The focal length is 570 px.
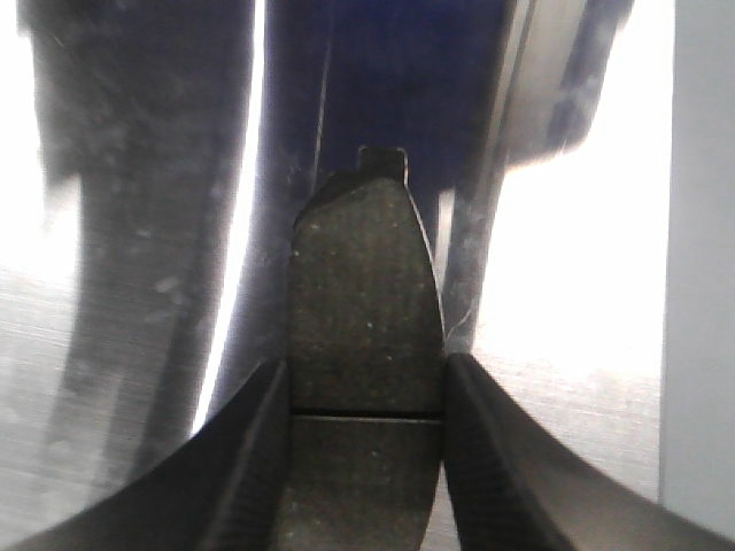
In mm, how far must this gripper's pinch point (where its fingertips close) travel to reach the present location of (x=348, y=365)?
8

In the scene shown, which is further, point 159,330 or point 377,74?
point 377,74

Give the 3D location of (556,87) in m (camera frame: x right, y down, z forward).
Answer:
(0.091, -0.081, 0.274)

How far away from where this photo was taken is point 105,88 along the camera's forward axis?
0.933 ft

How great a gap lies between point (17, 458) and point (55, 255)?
0.086 metres

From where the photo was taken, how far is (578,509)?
67 millimetres

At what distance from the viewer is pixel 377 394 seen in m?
0.122

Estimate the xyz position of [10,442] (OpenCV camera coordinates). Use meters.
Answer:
(-0.144, 0.075, 0.231)

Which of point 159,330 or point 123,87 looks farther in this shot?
point 123,87

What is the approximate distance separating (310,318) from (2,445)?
181 mm

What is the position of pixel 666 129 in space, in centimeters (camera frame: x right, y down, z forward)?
(14.0, -6.0, 26.9)

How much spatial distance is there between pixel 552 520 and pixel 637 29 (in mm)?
284

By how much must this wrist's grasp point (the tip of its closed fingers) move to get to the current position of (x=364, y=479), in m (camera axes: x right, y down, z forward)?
(-0.001, 0.018, 0.001)

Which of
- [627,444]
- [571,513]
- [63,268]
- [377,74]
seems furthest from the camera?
[377,74]

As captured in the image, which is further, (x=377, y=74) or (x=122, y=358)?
(x=377, y=74)

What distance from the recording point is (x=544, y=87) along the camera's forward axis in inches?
10.80

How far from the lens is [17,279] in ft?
0.833

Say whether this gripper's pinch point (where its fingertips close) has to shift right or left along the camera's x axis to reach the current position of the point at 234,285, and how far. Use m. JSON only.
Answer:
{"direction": "left", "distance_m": 0.058}

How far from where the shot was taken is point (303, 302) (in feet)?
0.423

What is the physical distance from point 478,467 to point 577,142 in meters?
0.208

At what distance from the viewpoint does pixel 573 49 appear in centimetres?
28.0

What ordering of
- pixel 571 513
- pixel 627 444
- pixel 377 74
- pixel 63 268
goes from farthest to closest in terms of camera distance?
1. pixel 377 74
2. pixel 63 268
3. pixel 627 444
4. pixel 571 513

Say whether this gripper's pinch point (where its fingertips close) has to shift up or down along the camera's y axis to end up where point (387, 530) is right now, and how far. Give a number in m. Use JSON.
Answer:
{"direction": "down", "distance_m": 0.031}

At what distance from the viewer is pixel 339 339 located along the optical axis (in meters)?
0.126

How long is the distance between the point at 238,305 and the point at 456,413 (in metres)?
0.157

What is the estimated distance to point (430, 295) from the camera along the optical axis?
0.413 feet

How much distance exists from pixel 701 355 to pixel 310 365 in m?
1.042
